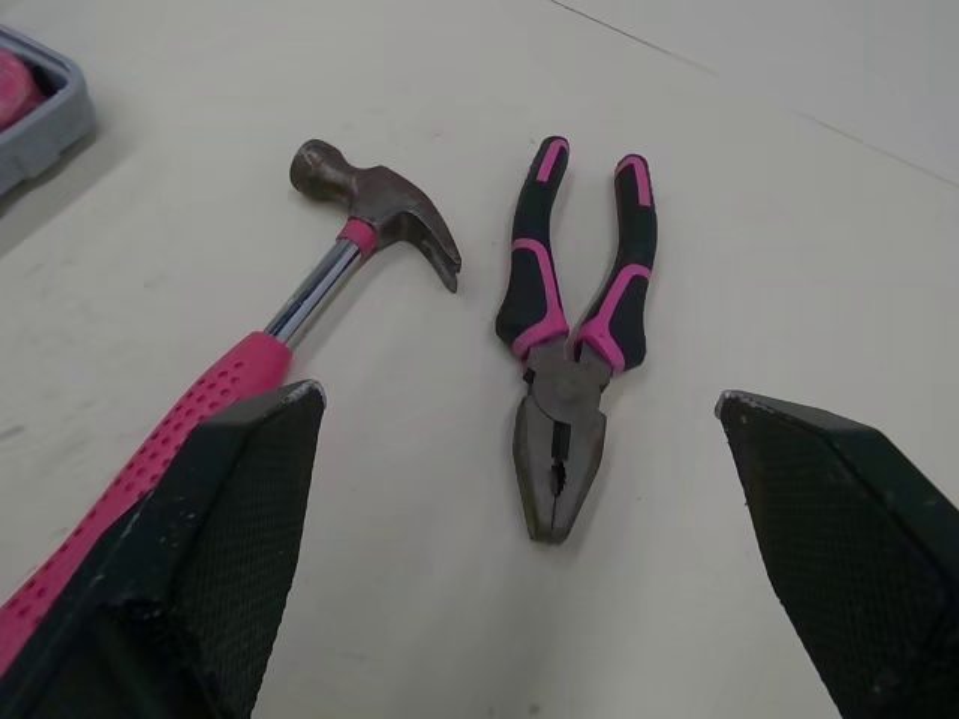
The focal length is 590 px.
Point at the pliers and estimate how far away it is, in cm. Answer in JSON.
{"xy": [561, 423], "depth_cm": 16.5}
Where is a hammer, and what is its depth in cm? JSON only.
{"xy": [387, 208], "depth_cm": 19.5}
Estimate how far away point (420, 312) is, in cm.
19.0
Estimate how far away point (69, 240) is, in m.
0.187
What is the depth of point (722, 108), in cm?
26.4
